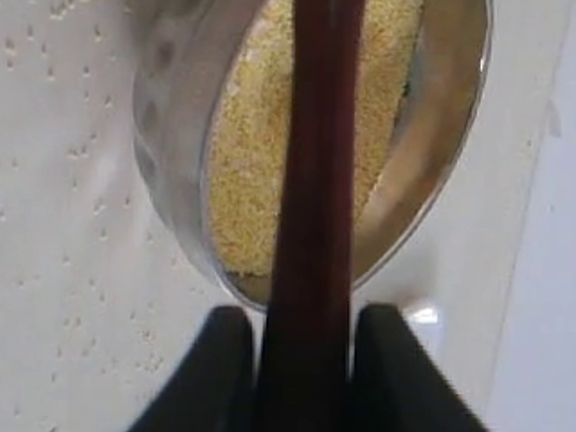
Of the point at (27, 20) and the point at (463, 276), the one sitting further away is the point at (463, 276).
Straight-line distance, the point at (463, 276) to the point at (27, 20): 0.353 metres.
From the point at (193, 290) to the point at (420, 128) it is 0.110 metres.
From the lens, the point at (375, 215) is about 0.325 metres away.
Comparing the point at (279, 369) and the point at (420, 128), the more distant object is the point at (420, 128).
The point at (193, 290) is at a depth of 0.356 metres.
The camera sees the point at (171, 8) at a depth of 0.248 metres.
A string stretched from the point at (171, 8) to the point at (375, 215) would measure 0.116 metres.
